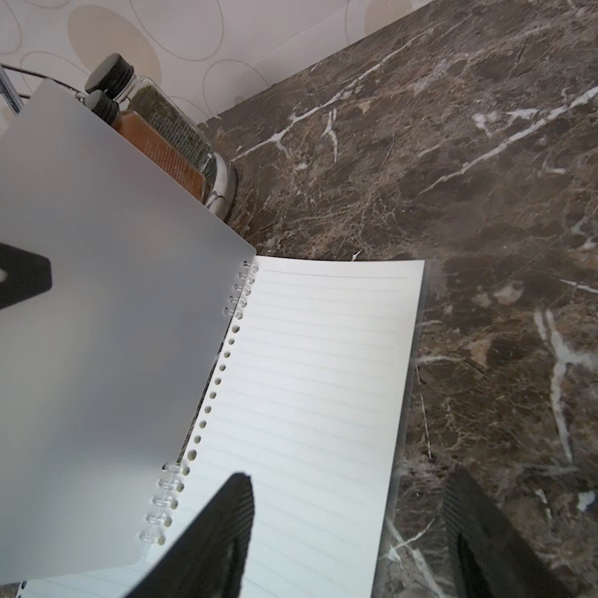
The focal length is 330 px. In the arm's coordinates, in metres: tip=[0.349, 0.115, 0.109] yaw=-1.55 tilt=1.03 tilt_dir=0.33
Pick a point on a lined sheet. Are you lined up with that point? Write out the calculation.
Lined sheet: pixel (298, 420)
Spot straight below the gripper: (434, 488)
Offset right in the picture ~ -0.084 m
Offset up in the picture ~ 0.036 m
Picture right, in the arm's axes = (cos(yaw), sin(yaw)) = (cos(-1.55), sin(-1.55)) = (0.021, -1.000)
Picture up, in the arm's axes = (-sin(yaw), cos(yaw)) = (1.000, 0.021)
Move = offset right * picture right + offset up * picture up = -0.084 * (0.021, -1.000) + 0.036 * (1.000, 0.021) = (0.034, 0.085) m
New position = tip + move = (0.349, 0.115) + (0.034, 0.085) = (0.383, 0.200) m
Length of the move = sqrt(0.034**2 + 0.085**2) = 0.092 m
Lined up (within 0.02 m)? 0.092 >= 0.02, so no
